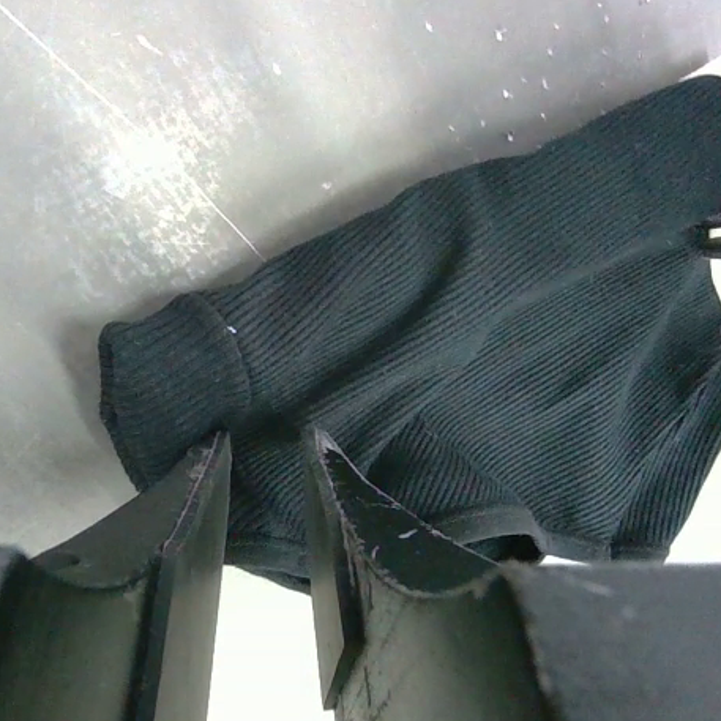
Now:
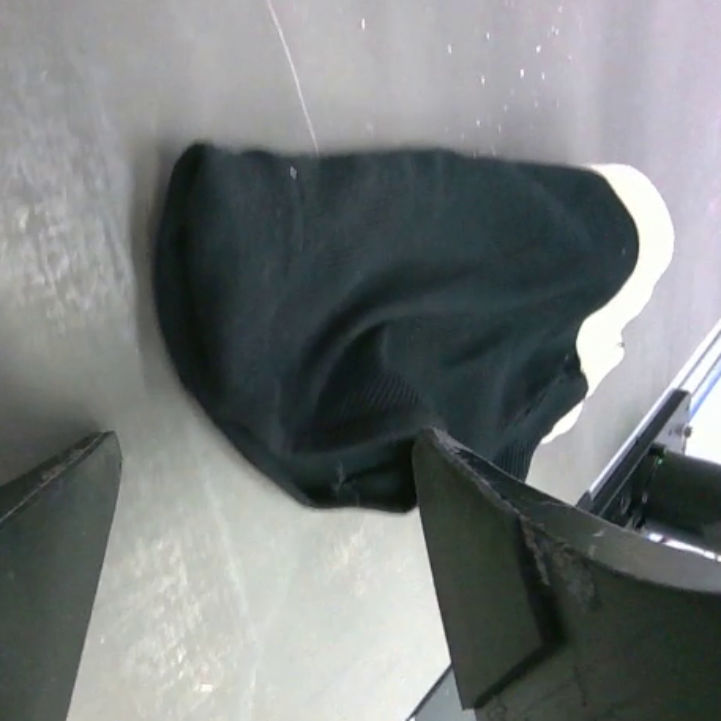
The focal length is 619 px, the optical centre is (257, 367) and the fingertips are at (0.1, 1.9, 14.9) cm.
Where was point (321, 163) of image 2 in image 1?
[254, 277]
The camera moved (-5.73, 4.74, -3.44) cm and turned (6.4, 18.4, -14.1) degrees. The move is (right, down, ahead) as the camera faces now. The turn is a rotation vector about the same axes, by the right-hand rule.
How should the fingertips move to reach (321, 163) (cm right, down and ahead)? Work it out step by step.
Match in image 1: (254, 277)
Lens distortion: small
With the camera's turn undone = (254, 277) rotated by (-6.4, -18.4, 14.1) degrees = (66, 321)
Parallax in x = 66 − 321 = -255 px
Pixels from centre = 66 − 257 = -191 px
Depth = (focal length × move right − pixels from centre × move ahead) ÷ parallax = (619 × (-5.73) − (-191) × (-3.44)) ÷ (-255) = (-3546.87 − 657.04) ÷ (-255) = -4203.91 ÷ (-255) = 16.5 cm
Right of the camera = (x − centre x) × depth ÷ focal length = (321 − 257) × 16.5 ÷ 619 = 1.7 cm
Down from the camera = (y − centre y) × depth ÷ focal length = (163 − 367) × 16.5 ÷ 619 = -5.4 cm
From the fingertips = (right, down, depth) − fingertips = (1.7, -5.4, 16.5) − (0.1, 1.9, 14.9) = (1.6, -7.3, 1.6) cm
If I closed now, would that point be between the fingertips? no
